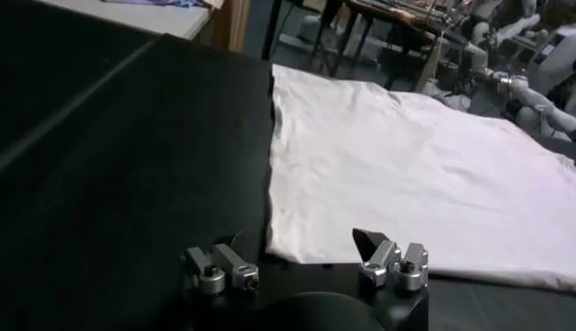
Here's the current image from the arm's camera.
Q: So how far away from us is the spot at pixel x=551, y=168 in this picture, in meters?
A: About 0.553 m.
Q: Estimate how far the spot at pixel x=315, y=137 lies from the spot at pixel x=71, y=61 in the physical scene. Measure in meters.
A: That's roughly 0.346 m.
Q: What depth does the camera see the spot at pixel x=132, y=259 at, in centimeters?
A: 21.5 cm.
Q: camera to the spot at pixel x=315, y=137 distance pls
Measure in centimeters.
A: It's 41.3 cm away.
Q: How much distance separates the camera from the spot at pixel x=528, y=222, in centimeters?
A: It's about 38.5 cm away.
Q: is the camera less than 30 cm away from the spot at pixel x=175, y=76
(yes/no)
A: No.
